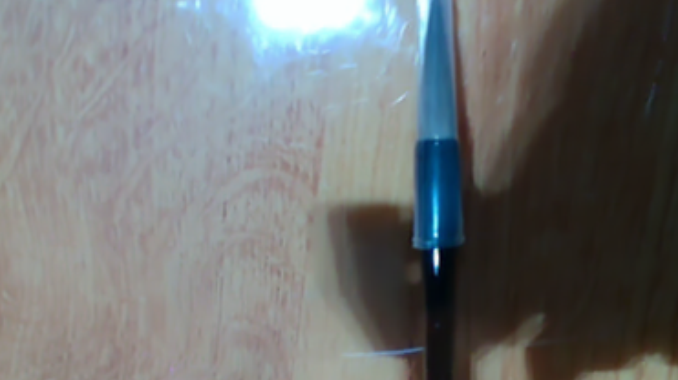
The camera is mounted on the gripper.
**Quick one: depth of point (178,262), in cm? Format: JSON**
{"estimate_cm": 23.5}

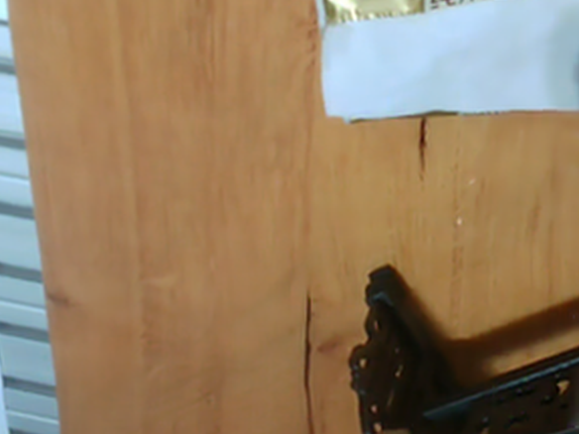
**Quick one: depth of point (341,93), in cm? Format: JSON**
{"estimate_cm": 39.8}

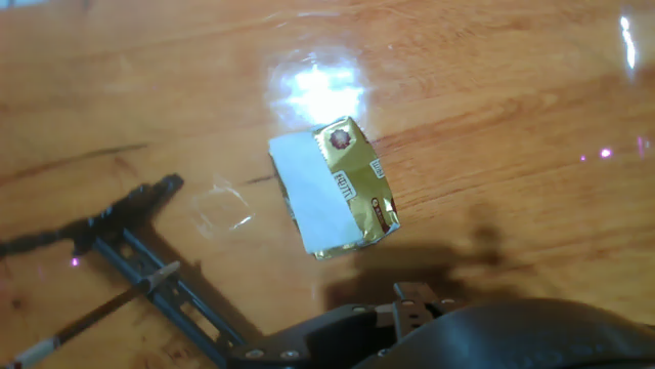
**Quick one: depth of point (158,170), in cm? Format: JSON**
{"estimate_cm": 49.3}

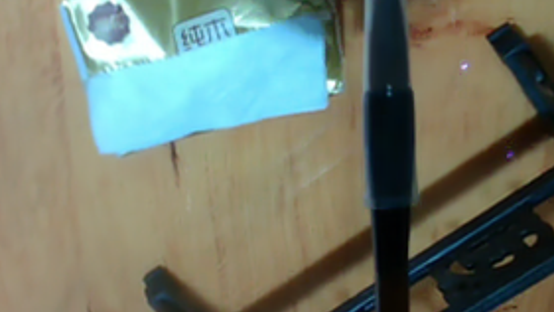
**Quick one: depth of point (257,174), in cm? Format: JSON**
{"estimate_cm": 51.3}

